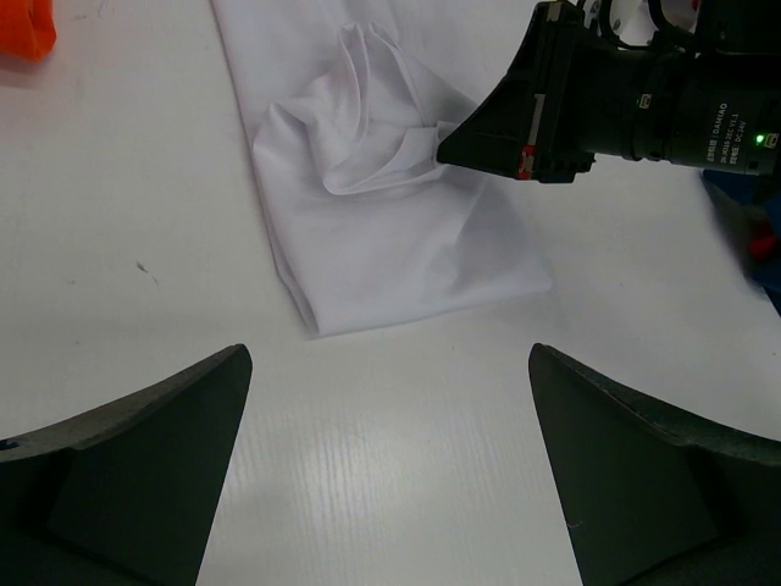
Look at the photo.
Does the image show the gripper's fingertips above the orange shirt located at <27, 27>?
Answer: no
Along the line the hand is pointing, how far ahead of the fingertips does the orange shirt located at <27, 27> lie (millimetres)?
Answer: 179 millimetres
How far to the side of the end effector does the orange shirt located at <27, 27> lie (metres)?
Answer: 0.185 metres left
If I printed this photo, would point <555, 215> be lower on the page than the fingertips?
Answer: no
